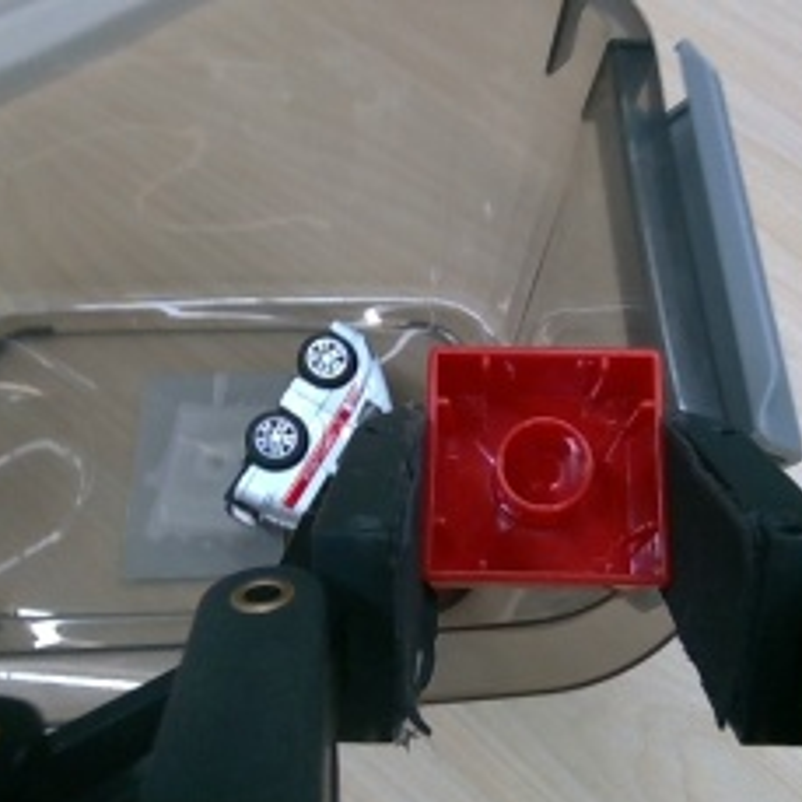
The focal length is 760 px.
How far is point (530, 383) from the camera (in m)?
0.107
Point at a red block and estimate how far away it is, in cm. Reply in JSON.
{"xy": [544, 502], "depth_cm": 10.2}
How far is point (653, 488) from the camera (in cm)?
9.9
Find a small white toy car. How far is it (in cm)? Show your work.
Position in the image: (299, 436)
Endpoints: (235, 513), (370, 347)
Span in the image = sqrt((370 - 235)^2 + (513 - 347)^2) = 214 px
True span: about 6.0 cm
Depth = focal length * true span / span in the image = 760 * 6.0 / 214 = 21.3 cm
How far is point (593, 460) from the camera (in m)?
0.103
